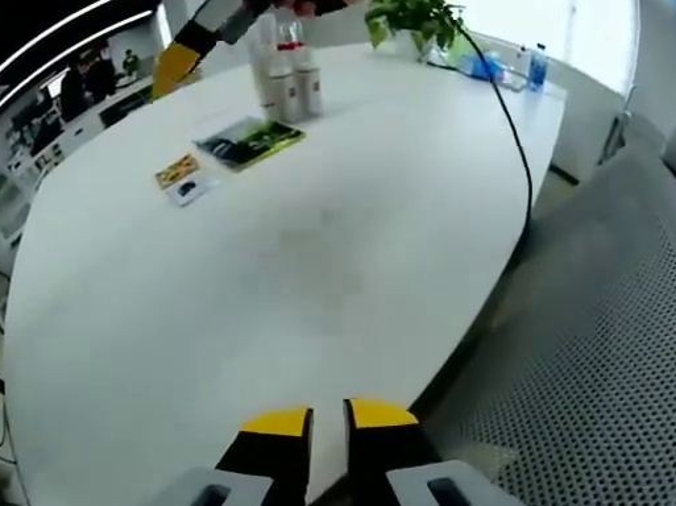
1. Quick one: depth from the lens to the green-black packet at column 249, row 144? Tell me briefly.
Close to 14.0 inches.
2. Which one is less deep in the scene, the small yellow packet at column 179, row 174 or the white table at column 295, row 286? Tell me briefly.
The white table is closer.
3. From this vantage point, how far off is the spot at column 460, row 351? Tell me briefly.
That's 6.6 inches.
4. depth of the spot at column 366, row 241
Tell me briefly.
It's about 9.0 inches away.
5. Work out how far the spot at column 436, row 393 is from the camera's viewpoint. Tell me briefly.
I'd estimate 5.9 inches.
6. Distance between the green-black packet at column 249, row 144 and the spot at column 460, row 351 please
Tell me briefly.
approx 13.8 inches
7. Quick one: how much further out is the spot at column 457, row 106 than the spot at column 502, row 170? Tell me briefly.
Roughly 6.4 inches farther from the camera.
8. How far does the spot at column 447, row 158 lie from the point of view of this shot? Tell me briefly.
It's 12.6 inches away.
